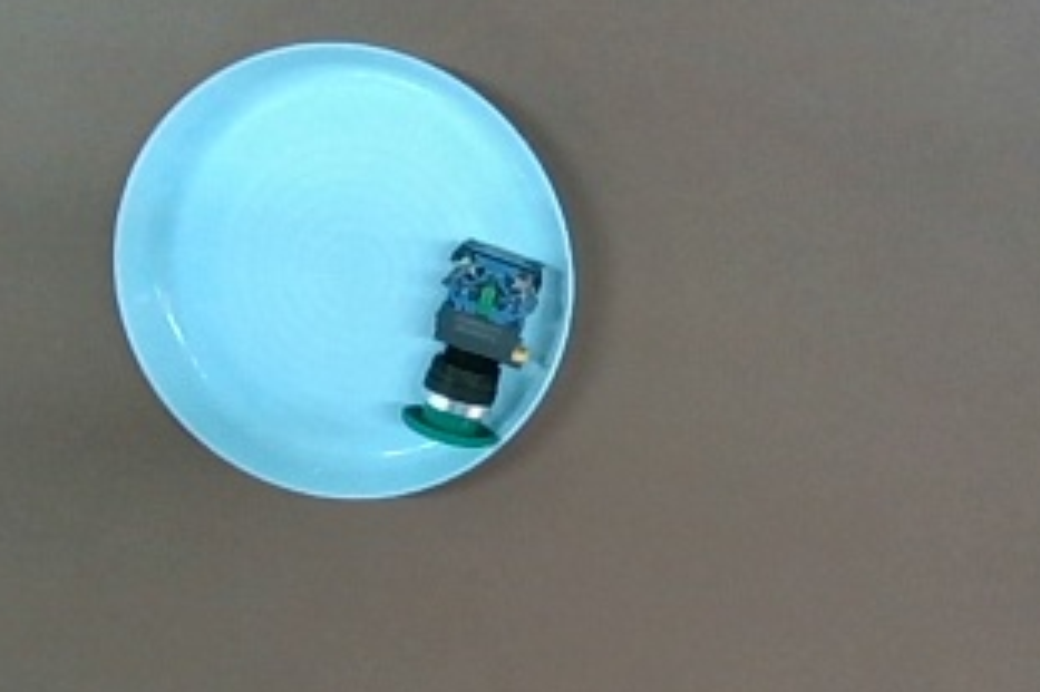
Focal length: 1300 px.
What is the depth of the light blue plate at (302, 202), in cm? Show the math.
Real size ≈ 18.3 cm
Opposite edges: (115, 270), (573, 270)
Apparent size = 573 - 115 = 458 px
Distance = focal length × real size / apparent size = 1300 × 18.3 / 458 = 51.9 cm
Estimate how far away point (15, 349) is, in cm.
54.1
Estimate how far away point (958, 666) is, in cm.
56.0
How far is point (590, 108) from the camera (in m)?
0.513
